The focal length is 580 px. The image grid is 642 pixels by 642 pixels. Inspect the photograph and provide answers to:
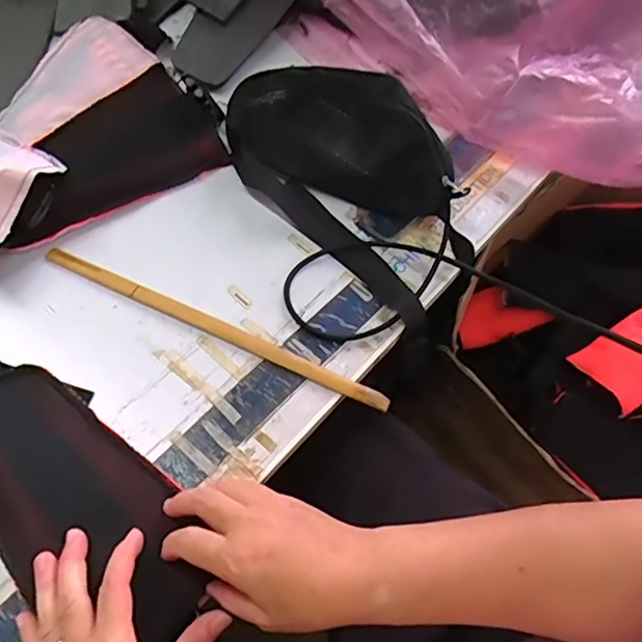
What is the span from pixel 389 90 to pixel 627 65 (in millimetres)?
339

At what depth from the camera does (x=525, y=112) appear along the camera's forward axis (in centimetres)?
60.9

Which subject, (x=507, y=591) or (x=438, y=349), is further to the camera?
(x=438, y=349)

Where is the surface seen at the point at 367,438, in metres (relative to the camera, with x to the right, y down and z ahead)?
(0.042, 0.106, 0.524)

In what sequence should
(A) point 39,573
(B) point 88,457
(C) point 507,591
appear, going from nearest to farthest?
(C) point 507,591
(A) point 39,573
(B) point 88,457

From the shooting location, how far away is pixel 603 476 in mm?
838

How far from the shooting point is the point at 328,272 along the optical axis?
0.559m

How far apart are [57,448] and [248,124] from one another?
347mm

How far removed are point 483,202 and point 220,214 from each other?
0.903 feet

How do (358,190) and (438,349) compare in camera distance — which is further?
(438,349)

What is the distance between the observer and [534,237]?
1.147 m

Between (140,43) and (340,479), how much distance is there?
54.1 cm

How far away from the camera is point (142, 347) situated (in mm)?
507

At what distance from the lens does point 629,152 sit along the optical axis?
1.884 ft

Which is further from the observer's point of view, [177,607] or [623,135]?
[623,135]

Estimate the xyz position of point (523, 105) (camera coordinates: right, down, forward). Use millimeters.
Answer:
(210, -224, 605)

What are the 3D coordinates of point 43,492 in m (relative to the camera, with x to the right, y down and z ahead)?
(-0.202, 0.125, 0.424)

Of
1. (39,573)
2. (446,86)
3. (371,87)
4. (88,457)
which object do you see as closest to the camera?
(39,573)

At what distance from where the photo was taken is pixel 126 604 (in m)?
0.366

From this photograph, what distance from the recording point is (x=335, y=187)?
585 mm

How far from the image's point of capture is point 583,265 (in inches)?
35.62

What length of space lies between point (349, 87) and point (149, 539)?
0.434m

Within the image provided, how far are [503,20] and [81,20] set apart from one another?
0.498m
